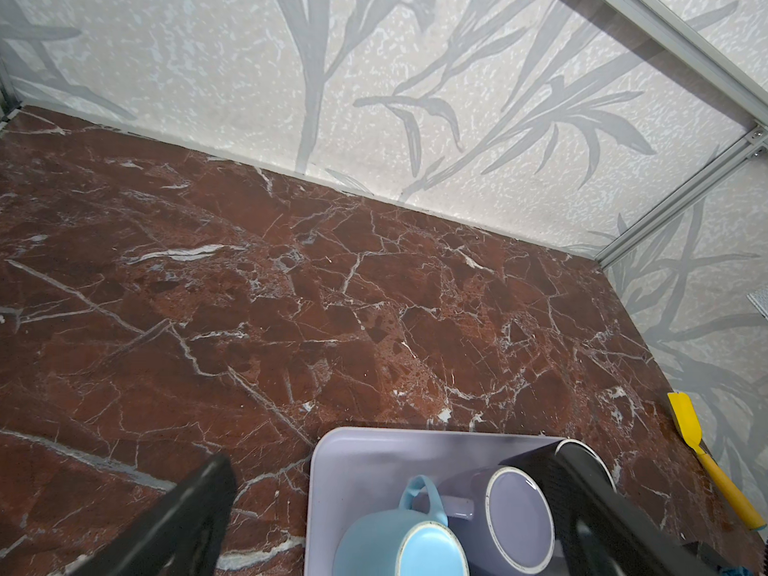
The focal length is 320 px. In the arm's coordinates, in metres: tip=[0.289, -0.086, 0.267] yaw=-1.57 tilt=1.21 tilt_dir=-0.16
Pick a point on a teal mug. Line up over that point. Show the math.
Teal mug: pixel (403, 541)
Spot straight below the gripper: (267, 547)
Offset right in the picture ≈ 0.077 m
Offset up in the picture ≈ -0.002 m
Picture right, in the arm's axes = (cos(yaw), sin(yaw)) = (cos(-1.57), sin(-1.57)) = (0.001, -1.000)
Picture up, in the arm's axes = (-sin(yaw), cos(yaw)) = (1.000, 0.001)
Move = offset right · picture right + offset up · picture up = 0.077 · (0.001, -1.000) + (-0.002) · (1.000, 0.001) = (-0.002, -0.077) m
New position = tip + move = (0.289, -0.086) + (-0.002, -0.077) = (0.287, -0.163) m
Distance to move = √((-0.002)² + (-0.077)²) = 0.077 m
Lined up before moving (within 0.02 m)? 0.077 ≥ 0.02, so no
